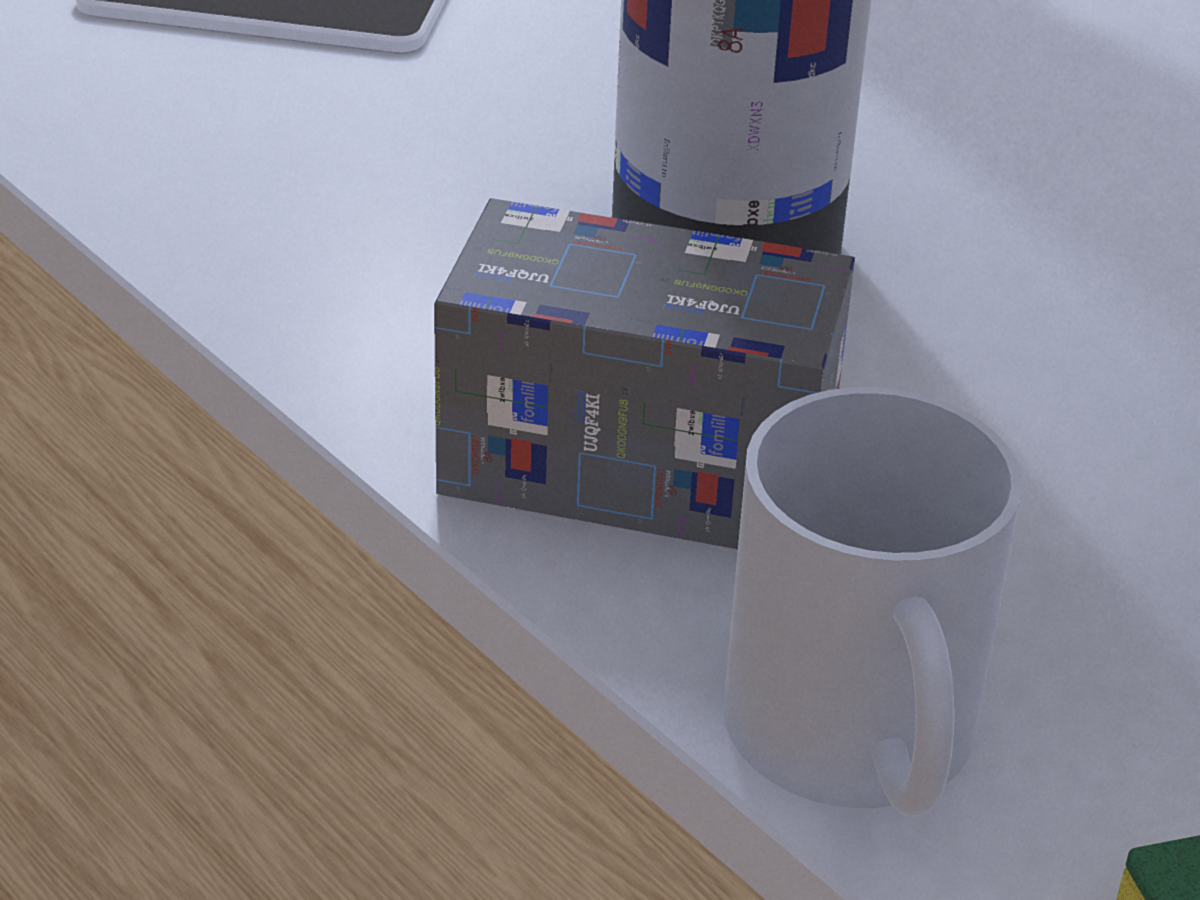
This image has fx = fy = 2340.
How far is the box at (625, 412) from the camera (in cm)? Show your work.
Actual span ~ 9.9 cm
Endpoints: (607, 525), (656, 225)
Apparent span = sqrt((656 - 607)**2 + (525 - 225)**2) = 304 px
Distance = focal length * actual span / apparent span = 2340 * 9.9 / 304 = 76.2 cm
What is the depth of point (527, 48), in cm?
101.4
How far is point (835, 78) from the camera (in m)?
0.813
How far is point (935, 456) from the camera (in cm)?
67.6
